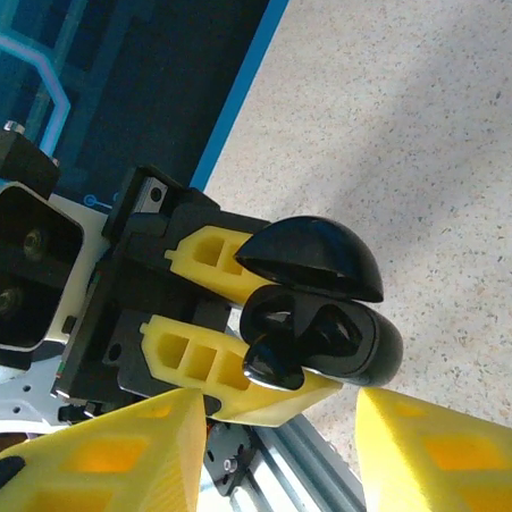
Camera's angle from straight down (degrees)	57
